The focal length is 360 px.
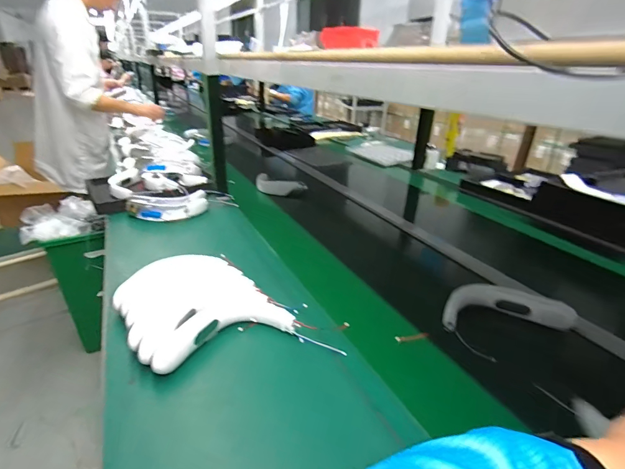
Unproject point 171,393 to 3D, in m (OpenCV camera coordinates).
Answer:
(-0.207, 0.233, 0.511)

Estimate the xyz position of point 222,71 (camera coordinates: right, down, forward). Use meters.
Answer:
(-0.286, -0.512, 1.107)

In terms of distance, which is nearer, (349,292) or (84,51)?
(349,292)

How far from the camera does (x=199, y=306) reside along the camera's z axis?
0.64m

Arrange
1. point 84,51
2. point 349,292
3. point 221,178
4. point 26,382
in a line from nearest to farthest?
point 349,292 < point 221,178 < point 26,382 < point 84,51

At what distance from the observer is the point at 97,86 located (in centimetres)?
156.4

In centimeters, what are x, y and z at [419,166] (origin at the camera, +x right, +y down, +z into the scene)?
(47.8, -30.8, 165.6)

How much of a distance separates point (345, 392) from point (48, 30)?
1851 mm

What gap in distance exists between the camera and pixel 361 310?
2.469 feet

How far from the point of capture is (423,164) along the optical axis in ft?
5.42

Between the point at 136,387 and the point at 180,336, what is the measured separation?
96 mm

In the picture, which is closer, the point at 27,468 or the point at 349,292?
the point at 349,292

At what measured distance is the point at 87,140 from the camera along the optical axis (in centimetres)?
166.0

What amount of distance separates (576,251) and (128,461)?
1.33 metres

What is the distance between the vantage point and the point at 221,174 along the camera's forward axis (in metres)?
1.20

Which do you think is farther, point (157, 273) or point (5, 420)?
point (5, 420)

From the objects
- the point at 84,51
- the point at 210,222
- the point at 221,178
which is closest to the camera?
the point at 210,222

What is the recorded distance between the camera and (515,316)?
72.4 cm

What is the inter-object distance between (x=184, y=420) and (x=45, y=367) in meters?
1.38

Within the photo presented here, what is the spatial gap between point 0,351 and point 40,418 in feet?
1.71

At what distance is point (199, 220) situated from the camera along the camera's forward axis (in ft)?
3.54

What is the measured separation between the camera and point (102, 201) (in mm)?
1142

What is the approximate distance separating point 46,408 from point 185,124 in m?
1.90
